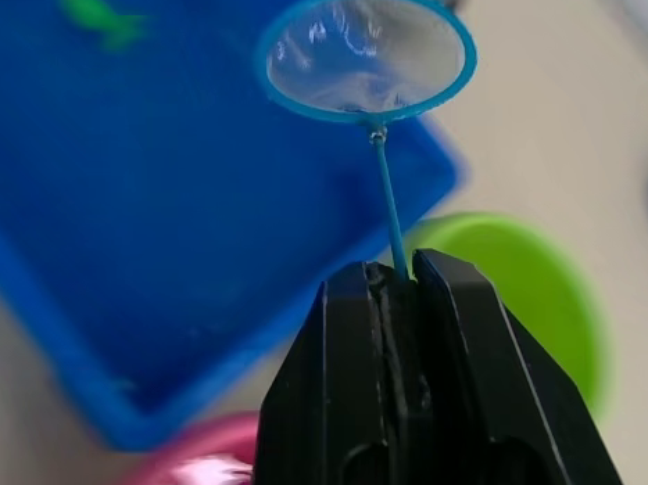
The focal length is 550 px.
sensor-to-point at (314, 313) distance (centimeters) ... 7
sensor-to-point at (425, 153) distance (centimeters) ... 31
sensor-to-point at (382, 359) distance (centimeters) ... 7
